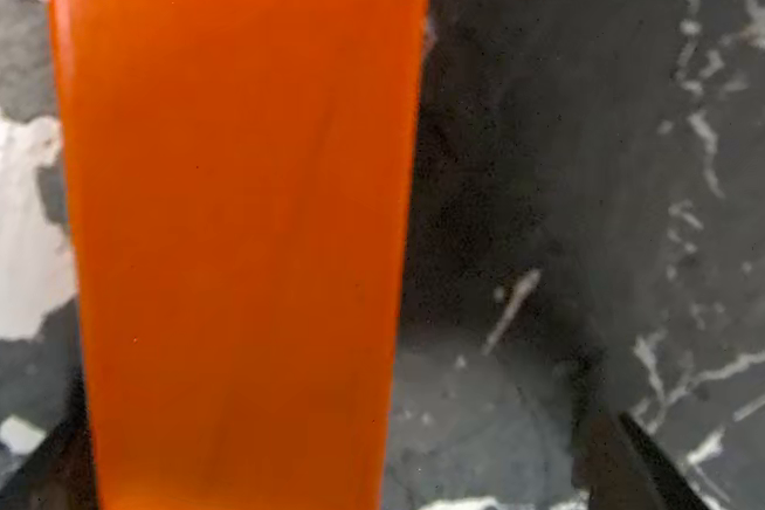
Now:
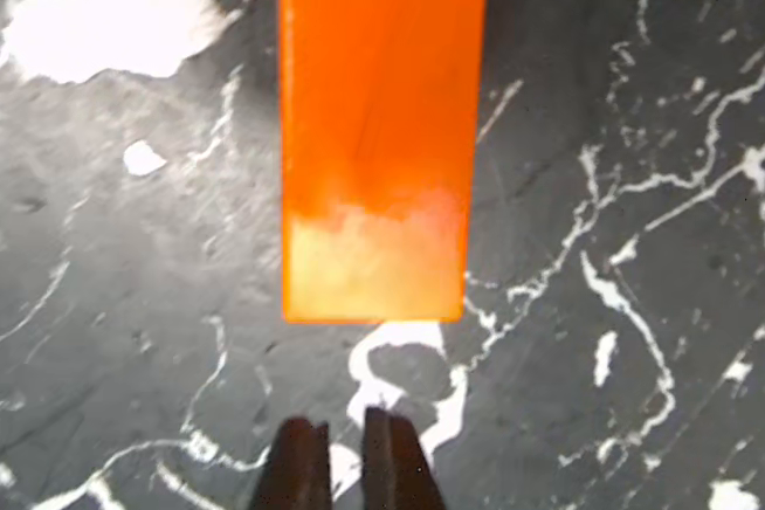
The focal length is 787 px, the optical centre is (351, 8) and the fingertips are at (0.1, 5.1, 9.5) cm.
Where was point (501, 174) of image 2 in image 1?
[516, 388]
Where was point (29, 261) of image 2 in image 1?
out of view
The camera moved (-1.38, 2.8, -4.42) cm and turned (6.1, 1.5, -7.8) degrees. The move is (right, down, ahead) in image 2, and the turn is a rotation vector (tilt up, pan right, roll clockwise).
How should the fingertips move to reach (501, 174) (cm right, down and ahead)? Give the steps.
Match in image 1: (516, 388)
Lens distortion: small
Corrected for the turn = (516, 388) rotated by (-6.1, -1.5, 7.8) degrees = (442, 514)
Shift in y = 514 − 174 = 340 px
Pixels from centre = 514 − 8 = 506 px
Depth = (focal length × move down − pixels from centre × move ahead) ÷ shift = (787 × 2.8 − 506 × (-4.42)) ÷ 340 = (2203.6 − (-2236.52)) ÷ 340 = 4440.12 ÷ 340 = 13.1 cm
Right of the camera ≈ 2.5 cm
Down from the camera ≈ 2.6 cm
From the fingertips = (right, down, depth) − fingertips = (2.5, 2.6, 13.1) − (0.1, 5.1, 9.5) = (2.4, -2.5, 3.6) cm
Would the fingertips close on that exact spot? no
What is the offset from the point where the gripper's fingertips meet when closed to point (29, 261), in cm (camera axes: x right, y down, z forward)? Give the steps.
Match in image 1: out of view, so can't triangulate
Depth by eye ≈ 13.8 cm
Right of the camera ≈ -5.6 cm
Down from the camera ≈ 4.1 cm
From the fingertips = (right, down, depth) − fingertips = (-5.6, 4.1, 13.8) − (0.1, 5.1, 9.5) = (-5.7, -1.0, 4.3) cm
Would the fingertips close on that exact spot? no
